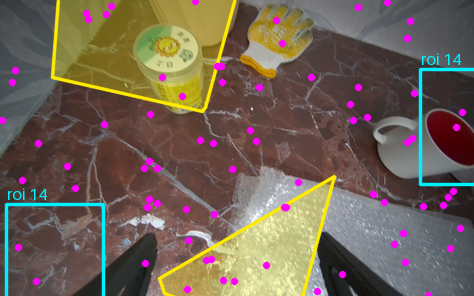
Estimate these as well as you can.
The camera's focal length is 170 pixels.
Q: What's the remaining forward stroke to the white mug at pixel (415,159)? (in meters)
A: 0.149 m
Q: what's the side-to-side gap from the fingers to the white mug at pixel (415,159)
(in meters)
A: Right by 0.268 m
